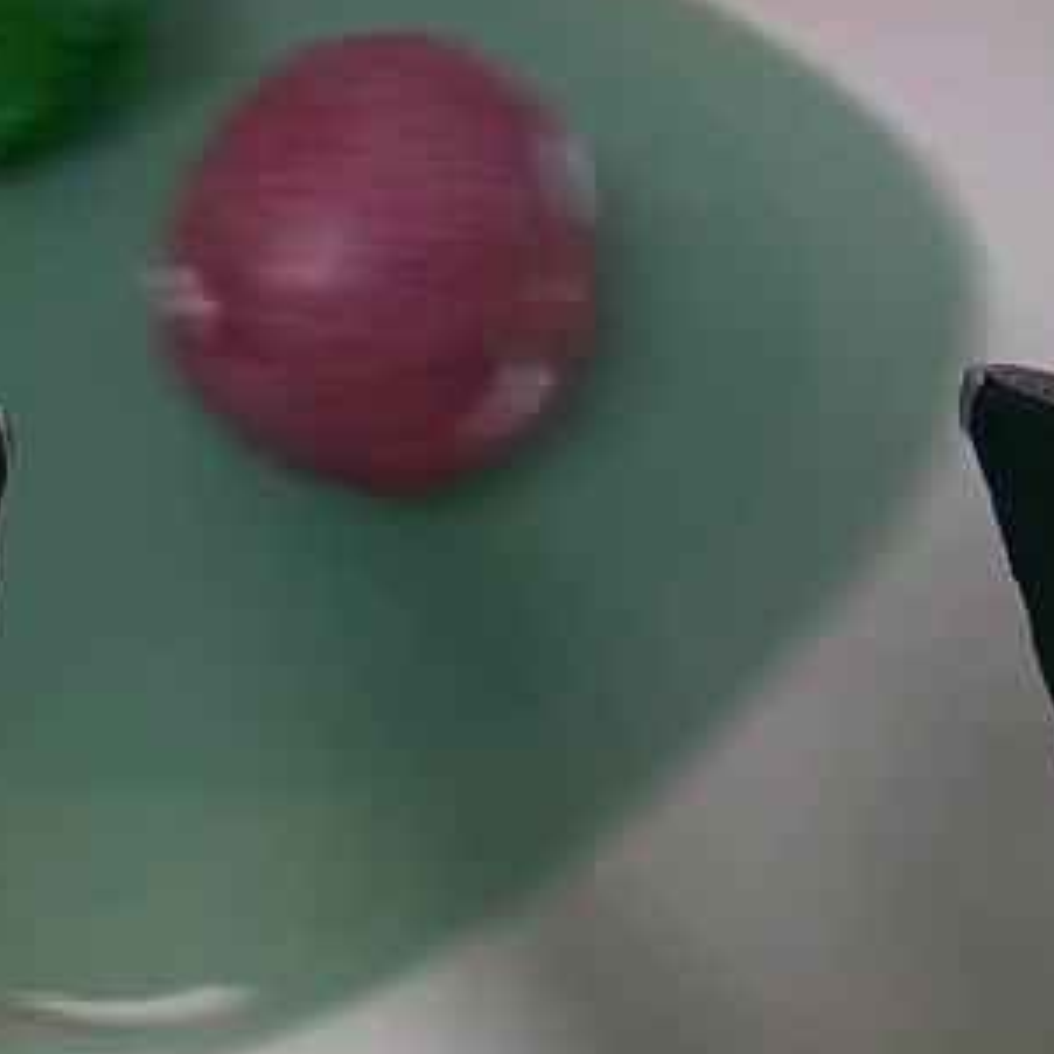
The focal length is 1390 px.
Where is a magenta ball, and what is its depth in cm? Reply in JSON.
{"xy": [379, 253], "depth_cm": 17.1}
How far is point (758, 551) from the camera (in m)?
0.189
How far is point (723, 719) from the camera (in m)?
0.176
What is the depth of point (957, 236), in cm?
22.0
